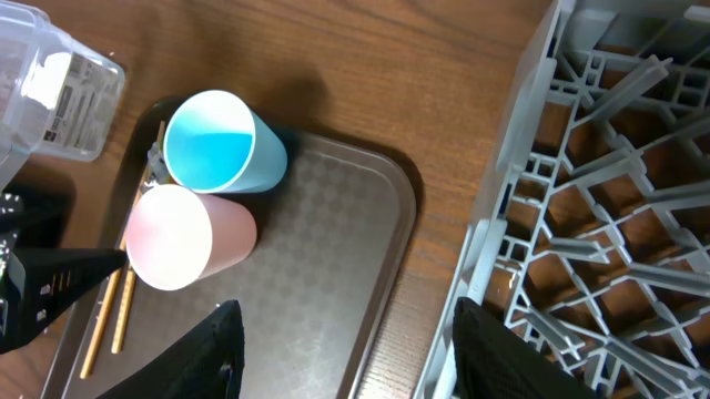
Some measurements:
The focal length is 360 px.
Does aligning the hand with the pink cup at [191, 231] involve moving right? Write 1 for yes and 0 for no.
0
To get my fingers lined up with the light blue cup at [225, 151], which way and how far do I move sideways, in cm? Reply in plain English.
Relative to the jaws, the side-to-side position of the light blue cup at [225, 151] is 11.3 cm left.
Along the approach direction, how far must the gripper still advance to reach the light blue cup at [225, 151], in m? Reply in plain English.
To be level with the light blue cup at [225, 151], the gripper must still advance 0.234 m.
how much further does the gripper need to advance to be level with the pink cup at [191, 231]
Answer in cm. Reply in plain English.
The remaining forward travel before the fingers are even with the pink cup at [191, 231] is 15.4 cm.
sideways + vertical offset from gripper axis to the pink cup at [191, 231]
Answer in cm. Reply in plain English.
The alignment correction needed for the pink cup at [191, 231] in the gripper frame is 11.7 cm left and 5.9 cm down.
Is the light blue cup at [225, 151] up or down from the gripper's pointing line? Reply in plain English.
In the gripper frame, pointing straight at the light blue cup at [225, 151] requires the gripper to move down.
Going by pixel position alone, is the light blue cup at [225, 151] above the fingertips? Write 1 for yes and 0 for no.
1.
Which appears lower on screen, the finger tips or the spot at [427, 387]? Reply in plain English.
The spot at [427, 387] is lower in the photo.
